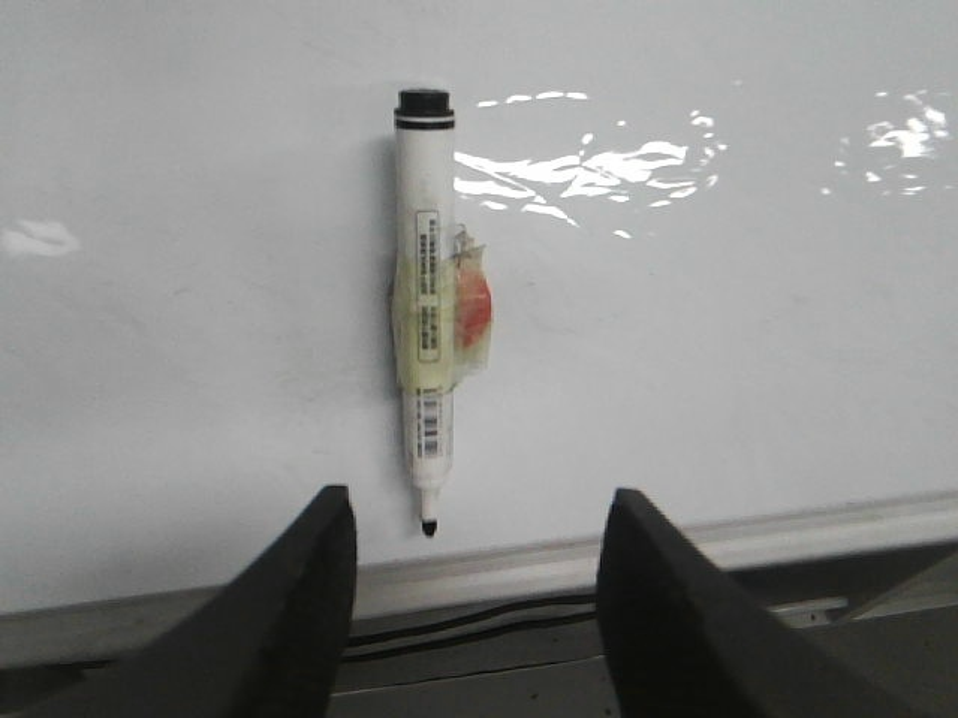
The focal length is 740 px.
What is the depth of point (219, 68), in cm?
20.3
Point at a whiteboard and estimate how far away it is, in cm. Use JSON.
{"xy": [707, 193], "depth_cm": 23.0}
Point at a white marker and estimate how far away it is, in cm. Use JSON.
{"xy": [424, 299], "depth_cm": 20.3}
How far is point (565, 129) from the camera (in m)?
0.219
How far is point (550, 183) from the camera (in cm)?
22.4
